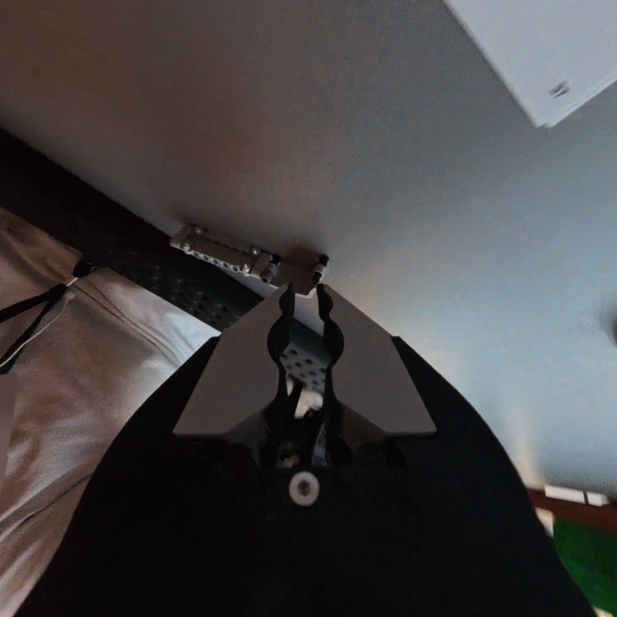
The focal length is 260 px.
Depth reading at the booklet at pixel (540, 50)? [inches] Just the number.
3.1
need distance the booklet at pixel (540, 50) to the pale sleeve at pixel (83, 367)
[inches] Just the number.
16.6
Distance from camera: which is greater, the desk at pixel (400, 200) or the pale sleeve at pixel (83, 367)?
pale sleeve
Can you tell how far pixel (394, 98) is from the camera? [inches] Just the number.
4.0
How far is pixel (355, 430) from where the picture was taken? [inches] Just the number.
2.7
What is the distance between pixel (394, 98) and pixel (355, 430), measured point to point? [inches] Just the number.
4.7
